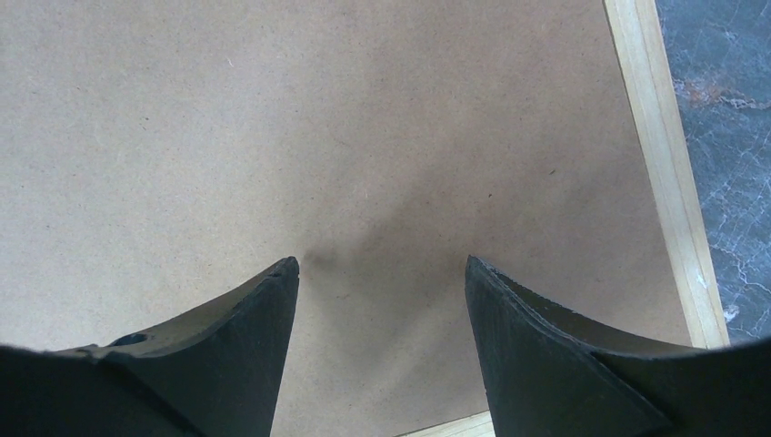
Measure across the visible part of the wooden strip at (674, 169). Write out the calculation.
Actual size ≈ 1.6 cm
Edge pixels: (649, 176), (690, 166)
Size in the image = √((690 - 649)² + (176 - 166)²) = 42 px
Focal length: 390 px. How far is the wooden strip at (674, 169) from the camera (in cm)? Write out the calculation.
Depth = focal length × actual size / size in the image = 390 × 1.6 / 42 = 14.9 cm
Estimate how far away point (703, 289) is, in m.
0.164
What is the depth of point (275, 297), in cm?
11.7
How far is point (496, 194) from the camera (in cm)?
15.9
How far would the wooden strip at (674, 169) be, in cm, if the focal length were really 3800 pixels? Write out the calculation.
Depth = focal length × actual size / size in the image = 3800 × 1.6 / 42 = 144.8 cm
